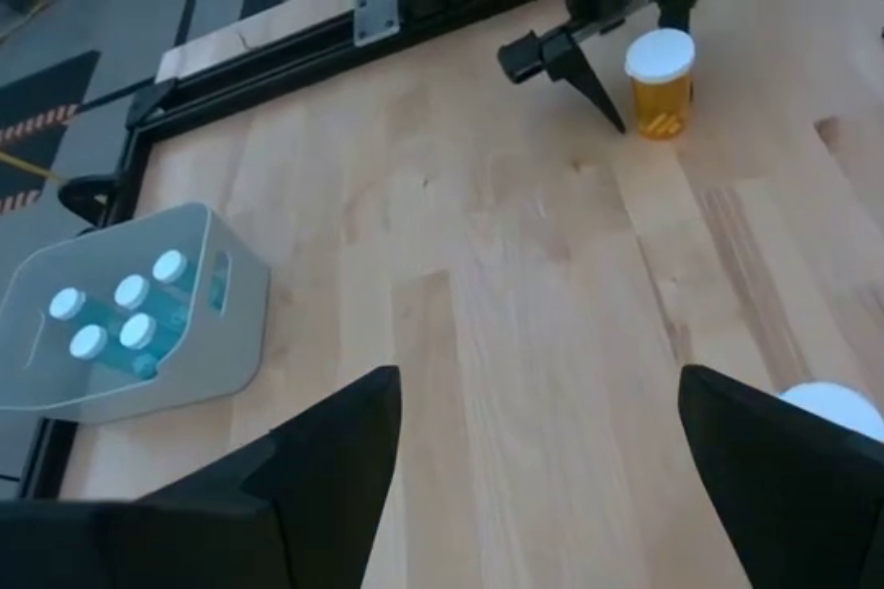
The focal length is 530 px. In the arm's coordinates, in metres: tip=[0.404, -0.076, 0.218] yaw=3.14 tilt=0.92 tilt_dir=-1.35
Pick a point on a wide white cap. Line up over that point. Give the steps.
Wide white cap: at (827, 400)
Where the gripper would land: (626, 532)
Offset right in the image: about 0.098 m
Offset up in the image: about 0.042 m
Image right, in the arm's axes = (cos(yaw), sin(yaw)) = (cos(3.14), sin(3.14)) = (-1.000, 0.002)
Image up, in the arm's axes = (-sin(yaw), cos(yaw)) = (-0.002, -1.000)
Move = offset right * image right + offset up * image up = 0.098 * (-1.000, 0.002) + 0.042 * (-0.002, -1.000) = (-0.098, -0.042) m
New position = tip + move = (0.404, -0.076) + (-0.098, -0.042) = (0.306, -0.118) m
Distance to move = sqrt((-0.098)^2 + (-0.042)^2) = 0.107 m
Already lined up (within 0.02 m)? 0.107 >= 0.02, so no
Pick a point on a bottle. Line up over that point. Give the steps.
Bottle: at (92, 349)
Where the gripper would land: (626, 532)
Offset right in the image: about -0.371 m
Offset up in the image: about 0.131 m
Image right, in the arm's axes = (cos(yaw), sin(yaw)) = (cos(3.14), sin(3.14)) = (-1.000, 0.002)
Image up, in the arm's axes = (-sin(yaw), cos(yaw)) = (-0.002, -1.000)
Move = offset right * image right + offset up * image up = -0.371 * (-1.000, 0.002) + 0.131 * (-0.002, -1.000) = (0.371, -0.132) m
New position = tip + move = (0.404, -0.076) + (0.371, -0.132) = (0.775, -0.208) m
Distance to move = sqrt(0.371^2 + (-0.132)^2) = 0.394 m
Already lined up (within 0.02 m)? 0.394 >= 0.02, so no
